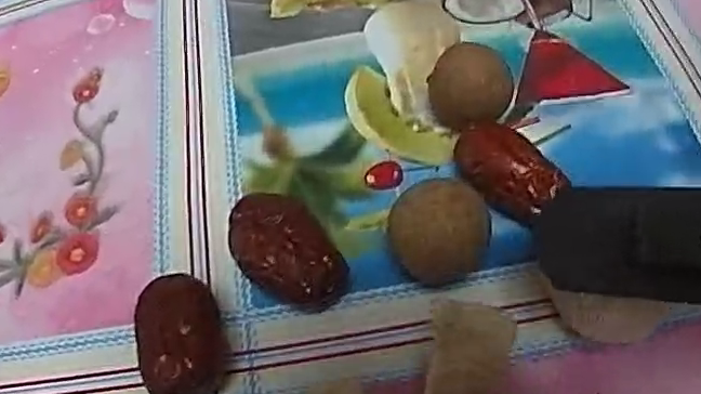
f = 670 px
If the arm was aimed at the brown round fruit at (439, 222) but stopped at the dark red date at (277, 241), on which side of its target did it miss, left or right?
Left
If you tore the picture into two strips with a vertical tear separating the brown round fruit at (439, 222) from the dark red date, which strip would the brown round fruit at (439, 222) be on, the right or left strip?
Right
